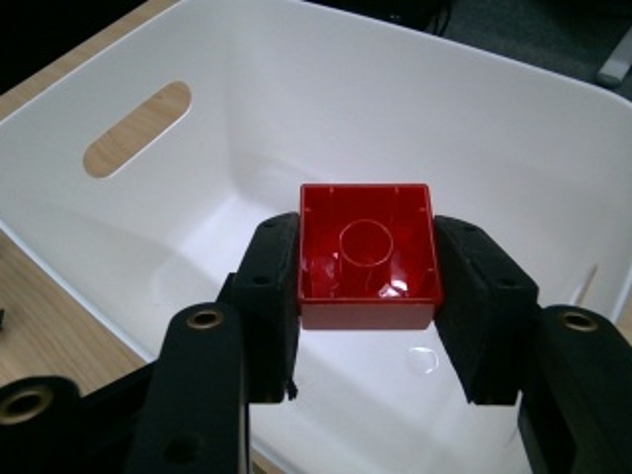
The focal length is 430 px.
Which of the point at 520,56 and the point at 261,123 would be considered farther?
the point at 520,56

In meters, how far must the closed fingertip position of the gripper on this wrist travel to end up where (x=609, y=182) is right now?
0.135

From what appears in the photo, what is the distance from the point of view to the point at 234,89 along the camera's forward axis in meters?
0.301

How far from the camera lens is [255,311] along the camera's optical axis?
0.245ft

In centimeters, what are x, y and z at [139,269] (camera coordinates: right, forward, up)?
(-12.2, 30.0, -2.3)

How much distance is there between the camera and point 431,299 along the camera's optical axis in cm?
9.1

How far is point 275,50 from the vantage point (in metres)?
0.268

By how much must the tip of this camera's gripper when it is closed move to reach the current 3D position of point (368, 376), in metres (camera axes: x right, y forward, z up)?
(0.019, 0.147, -0.078)

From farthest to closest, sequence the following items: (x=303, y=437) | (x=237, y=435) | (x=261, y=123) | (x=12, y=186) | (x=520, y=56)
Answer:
1. (x=520, y=56)
2. (x=261, y=123)
3. (x=303, y=437)
4. (x=12, y=186)
5. (x=237, y=435)

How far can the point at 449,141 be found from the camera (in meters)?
0.236

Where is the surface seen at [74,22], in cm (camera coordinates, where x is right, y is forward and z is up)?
(-37.6, 67.7, 33.4)

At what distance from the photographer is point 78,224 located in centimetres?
25.1

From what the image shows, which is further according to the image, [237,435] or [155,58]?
[155,58]

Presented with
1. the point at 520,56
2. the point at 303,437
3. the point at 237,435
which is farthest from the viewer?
the point at 520,56

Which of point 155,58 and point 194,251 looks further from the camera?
point 194,251

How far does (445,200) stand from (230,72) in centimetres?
16.6

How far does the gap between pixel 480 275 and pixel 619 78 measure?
1.574 metres

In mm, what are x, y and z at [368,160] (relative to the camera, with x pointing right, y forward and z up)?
(36, 292, 52)

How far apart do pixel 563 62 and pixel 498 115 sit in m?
1.491

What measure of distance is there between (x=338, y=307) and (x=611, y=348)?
0.049 m

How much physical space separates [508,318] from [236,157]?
11.62 inches

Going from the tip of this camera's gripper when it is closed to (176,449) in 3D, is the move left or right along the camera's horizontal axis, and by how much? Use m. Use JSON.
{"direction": "left", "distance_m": 0.028}

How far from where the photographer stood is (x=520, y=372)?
7.4 centimetres

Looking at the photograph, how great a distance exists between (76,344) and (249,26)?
24.4 cm

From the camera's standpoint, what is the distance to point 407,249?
0.343 ft

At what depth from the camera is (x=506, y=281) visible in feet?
0.240

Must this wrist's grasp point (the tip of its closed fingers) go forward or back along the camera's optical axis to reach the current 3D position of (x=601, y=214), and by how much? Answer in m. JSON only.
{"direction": "forward", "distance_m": 0.075}
